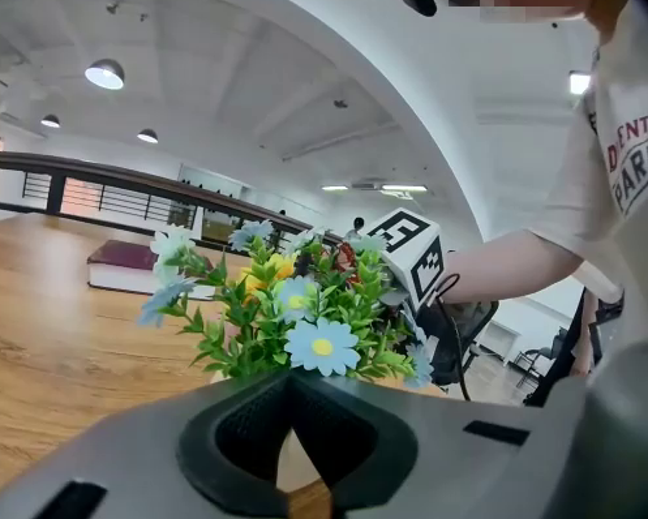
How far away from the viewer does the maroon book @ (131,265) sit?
Depth: 22 cm.
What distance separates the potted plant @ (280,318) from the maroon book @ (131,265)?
I'd say 29 cm.
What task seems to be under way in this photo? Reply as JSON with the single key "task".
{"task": "handling or arranging items on a table, near a bunch of flowers"}
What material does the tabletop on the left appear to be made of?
The tabletop appears to be made of wood or a wood-look laminate.
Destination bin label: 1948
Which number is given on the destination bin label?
Number 1948
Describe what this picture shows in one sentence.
A wide-angle view over a grey and black gripper shows blue, yellow and red flowers with green leaves beside a tabletop with a maroon book, while a person in a white T-shirt stands at the right in a large white room.
